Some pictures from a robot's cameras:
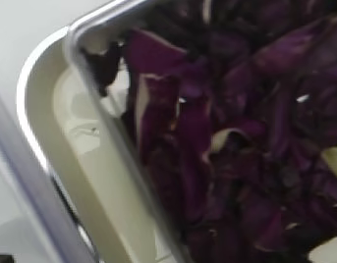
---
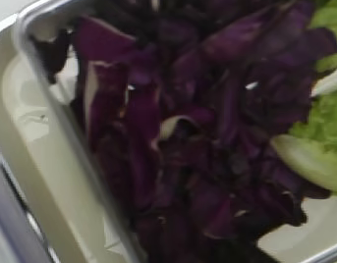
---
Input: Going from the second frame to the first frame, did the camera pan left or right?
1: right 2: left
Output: 2: left
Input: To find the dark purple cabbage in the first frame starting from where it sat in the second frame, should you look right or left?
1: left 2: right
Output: 2: right
